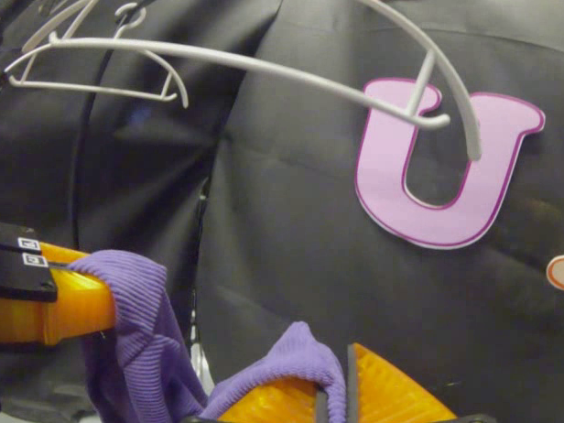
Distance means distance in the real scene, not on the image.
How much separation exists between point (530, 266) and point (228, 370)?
80.8 cm

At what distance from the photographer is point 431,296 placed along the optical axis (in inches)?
14.96

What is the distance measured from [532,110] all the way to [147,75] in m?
0.688

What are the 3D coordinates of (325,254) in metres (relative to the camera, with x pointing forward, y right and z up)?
(0.514, 0.077, -0.087)

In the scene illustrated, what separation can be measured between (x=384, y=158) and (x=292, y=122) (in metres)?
0.217

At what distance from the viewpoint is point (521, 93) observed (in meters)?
0.280

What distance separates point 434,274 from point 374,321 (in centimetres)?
14.6

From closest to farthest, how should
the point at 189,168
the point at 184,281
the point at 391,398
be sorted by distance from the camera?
1. the point at 391,398
2. the point at 189,168
3. the point at 184,281

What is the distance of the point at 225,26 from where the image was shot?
1.833ft

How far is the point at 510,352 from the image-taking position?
11.05 inches

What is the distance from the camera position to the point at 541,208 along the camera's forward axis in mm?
271

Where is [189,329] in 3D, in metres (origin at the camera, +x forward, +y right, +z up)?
(0.855, -0.318, -0.424)

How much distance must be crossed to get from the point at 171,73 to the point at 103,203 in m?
0.337

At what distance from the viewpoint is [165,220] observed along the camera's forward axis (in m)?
0.692

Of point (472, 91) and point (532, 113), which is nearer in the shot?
point (532, 113)

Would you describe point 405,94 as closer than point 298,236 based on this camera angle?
Yes

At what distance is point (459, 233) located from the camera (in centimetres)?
35.7

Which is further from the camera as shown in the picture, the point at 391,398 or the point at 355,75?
the point at 355,75

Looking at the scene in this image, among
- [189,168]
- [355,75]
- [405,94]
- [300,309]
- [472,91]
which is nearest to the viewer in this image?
[472,91]

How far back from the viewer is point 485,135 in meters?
0.326

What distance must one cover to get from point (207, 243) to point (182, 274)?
137 mm

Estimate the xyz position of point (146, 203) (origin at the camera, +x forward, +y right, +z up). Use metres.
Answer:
(0.641, -0.322, 0.024)

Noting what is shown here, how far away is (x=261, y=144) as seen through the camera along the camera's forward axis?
62.0 cm
